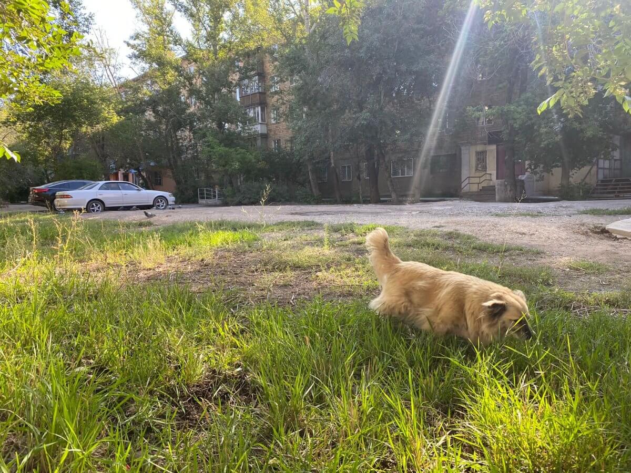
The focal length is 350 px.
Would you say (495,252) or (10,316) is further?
(495,252)

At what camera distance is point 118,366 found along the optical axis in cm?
174

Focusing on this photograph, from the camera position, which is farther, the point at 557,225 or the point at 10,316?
the point at 557,225

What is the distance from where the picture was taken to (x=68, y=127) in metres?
21.0

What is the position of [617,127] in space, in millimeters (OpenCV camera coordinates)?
(15664, -5667, 18422)

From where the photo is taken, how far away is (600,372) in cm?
170

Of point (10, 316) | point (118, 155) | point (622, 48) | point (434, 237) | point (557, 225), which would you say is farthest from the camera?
point (118, 155)

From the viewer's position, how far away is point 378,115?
63.2 ft

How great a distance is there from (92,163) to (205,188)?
916cm

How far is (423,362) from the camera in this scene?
180 centimetres

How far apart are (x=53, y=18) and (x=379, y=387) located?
461 centimetres

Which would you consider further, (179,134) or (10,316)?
(179,134)

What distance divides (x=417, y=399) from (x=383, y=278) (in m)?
1.15

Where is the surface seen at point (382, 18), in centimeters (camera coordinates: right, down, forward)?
(336, -1105, 1794)

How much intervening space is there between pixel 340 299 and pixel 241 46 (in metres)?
30.9

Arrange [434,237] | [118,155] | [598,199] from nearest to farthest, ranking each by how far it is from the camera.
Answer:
1. [434,237]
2. [598,199]
3. [118,155]

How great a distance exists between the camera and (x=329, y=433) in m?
1.40

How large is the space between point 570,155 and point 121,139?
28917mm

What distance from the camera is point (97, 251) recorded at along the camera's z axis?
443 centimetres

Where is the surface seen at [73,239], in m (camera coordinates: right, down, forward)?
(-2.84, 0.03, 4.16)

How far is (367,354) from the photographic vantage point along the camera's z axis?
6.37ft

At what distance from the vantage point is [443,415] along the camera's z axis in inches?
60.7

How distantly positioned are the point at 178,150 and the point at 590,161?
29.5m
